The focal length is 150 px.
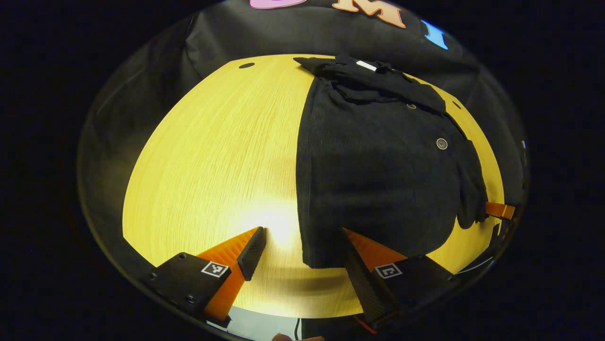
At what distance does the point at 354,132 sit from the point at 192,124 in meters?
0.257

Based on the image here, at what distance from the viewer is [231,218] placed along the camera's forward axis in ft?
0.415

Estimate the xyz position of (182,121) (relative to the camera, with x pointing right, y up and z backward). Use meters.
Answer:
(-0.229, 0.108, -0.200)

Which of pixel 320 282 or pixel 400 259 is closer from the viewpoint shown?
pixel 400 259

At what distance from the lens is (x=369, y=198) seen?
0.135 metres

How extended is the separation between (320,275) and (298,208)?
0.079m

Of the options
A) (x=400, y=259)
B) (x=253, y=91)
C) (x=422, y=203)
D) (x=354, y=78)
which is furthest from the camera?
(x=253, y=91)

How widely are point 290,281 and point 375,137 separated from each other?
0.204 metres

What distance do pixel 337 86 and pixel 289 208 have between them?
233mm

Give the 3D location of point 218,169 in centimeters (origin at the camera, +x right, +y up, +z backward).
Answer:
(-9.7, 0.3, -15.2)

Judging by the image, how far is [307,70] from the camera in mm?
279

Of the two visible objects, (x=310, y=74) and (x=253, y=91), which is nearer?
(x=253, y=91)

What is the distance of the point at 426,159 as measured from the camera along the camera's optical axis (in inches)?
5.83

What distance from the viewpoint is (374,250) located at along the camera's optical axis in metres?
0.086

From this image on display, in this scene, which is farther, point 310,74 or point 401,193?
point 310,74

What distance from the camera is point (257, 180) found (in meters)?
0.148

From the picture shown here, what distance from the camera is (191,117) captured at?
8.02 inches

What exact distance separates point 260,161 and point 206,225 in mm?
99

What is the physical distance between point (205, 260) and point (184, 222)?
96 mm

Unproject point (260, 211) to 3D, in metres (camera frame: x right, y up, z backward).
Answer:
(-0.039, -0.042, -0.132)

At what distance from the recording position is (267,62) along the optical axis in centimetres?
32.6

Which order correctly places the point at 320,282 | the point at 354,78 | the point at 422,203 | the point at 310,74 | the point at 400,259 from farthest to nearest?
the point at 310,74 → the point at 354,78 → the point at 422,203 → the point at 320,282 → the point at 400,259

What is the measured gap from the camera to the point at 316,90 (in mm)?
220
